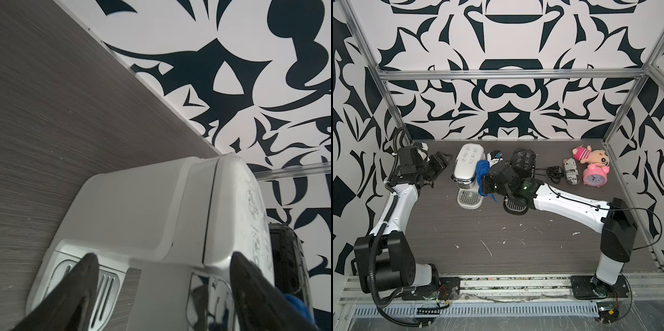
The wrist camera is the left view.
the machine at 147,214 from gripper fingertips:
2.8in
